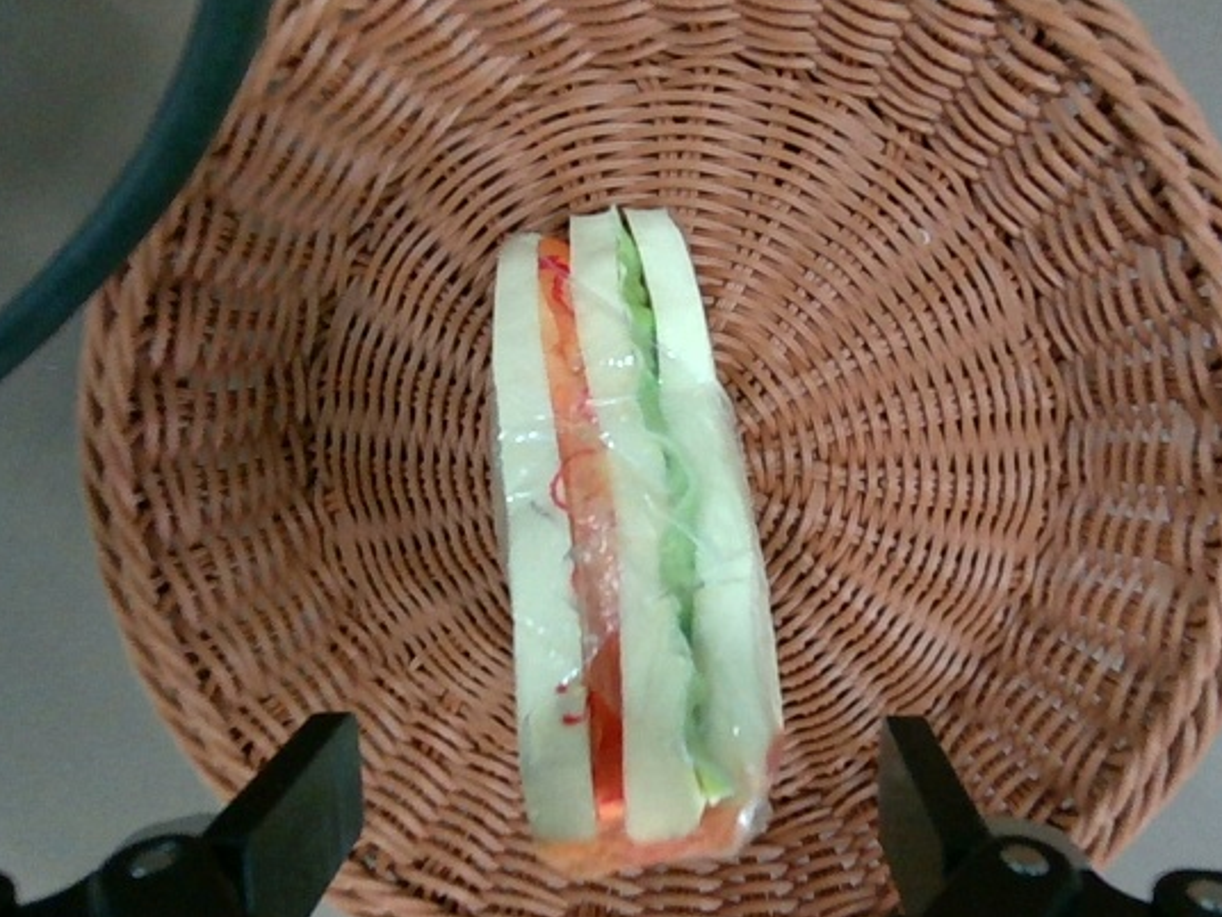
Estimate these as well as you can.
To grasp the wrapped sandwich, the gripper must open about 0.049 metres.
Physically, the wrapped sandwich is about 0.147 metres in length.
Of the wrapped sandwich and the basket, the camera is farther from the basket.
